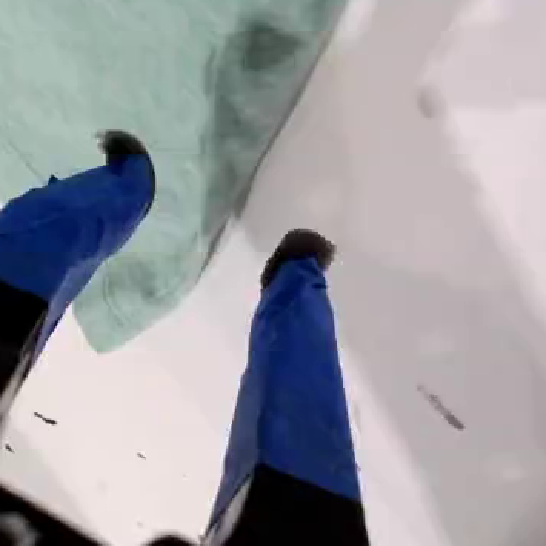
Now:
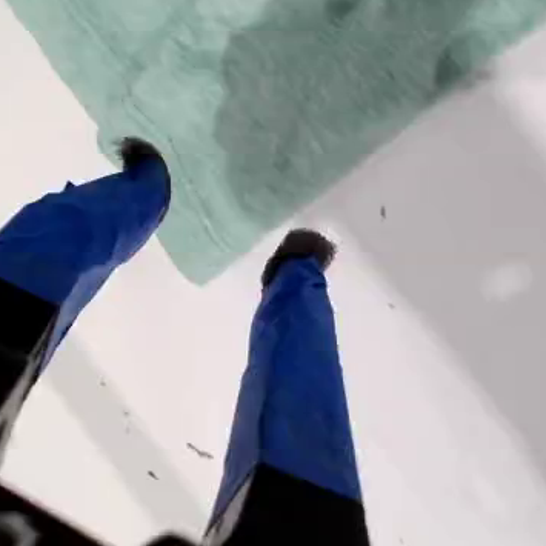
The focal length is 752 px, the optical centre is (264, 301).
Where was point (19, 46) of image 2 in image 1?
out of view
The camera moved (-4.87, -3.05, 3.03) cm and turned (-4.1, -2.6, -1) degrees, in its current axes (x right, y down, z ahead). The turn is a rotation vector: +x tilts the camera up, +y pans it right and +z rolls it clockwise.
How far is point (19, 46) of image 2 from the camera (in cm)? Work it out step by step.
Match in image 1: out of view, so can't triangulate
Estimated depth ≈ 23.0 cm
